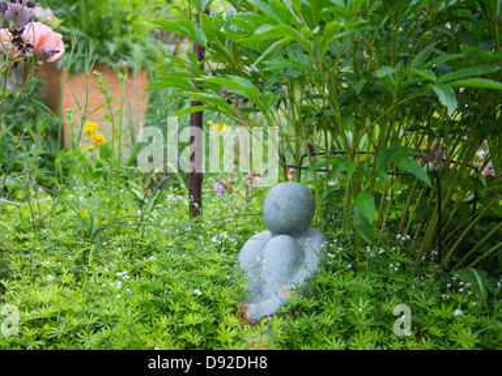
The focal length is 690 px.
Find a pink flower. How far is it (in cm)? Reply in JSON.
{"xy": [45, 42], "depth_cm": 132.7}
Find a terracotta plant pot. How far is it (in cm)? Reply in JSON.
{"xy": [96, 99], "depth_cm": 266.8}
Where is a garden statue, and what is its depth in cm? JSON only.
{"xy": [281, 251], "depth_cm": 123.9}
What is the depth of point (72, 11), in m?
2.78
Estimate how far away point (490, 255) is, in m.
1.31
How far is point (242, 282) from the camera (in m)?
1.23
